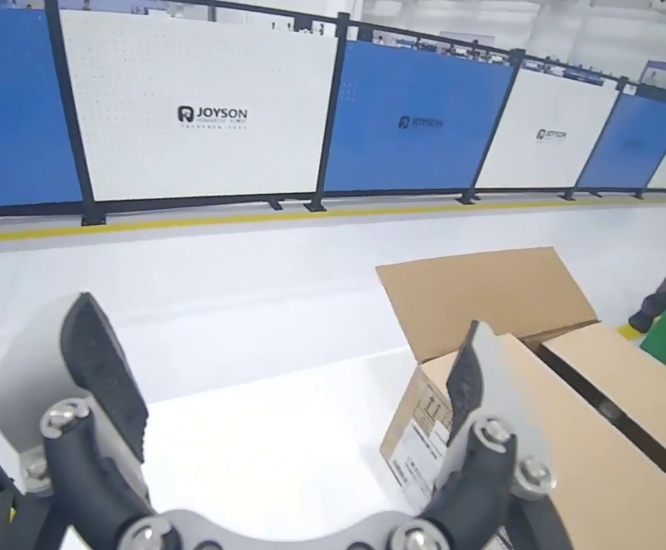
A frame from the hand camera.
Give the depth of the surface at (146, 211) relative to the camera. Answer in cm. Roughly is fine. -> Roughly 221 cm.
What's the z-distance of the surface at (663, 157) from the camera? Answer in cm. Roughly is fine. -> Its depth is about 408 cm.
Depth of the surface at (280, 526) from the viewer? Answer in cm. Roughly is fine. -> Estimated at 36 cm.
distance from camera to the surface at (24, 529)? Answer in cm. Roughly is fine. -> 6 cm, roughly.
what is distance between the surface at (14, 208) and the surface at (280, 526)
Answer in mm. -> It comes to 2338 mm.
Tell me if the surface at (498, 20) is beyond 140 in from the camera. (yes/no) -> yes
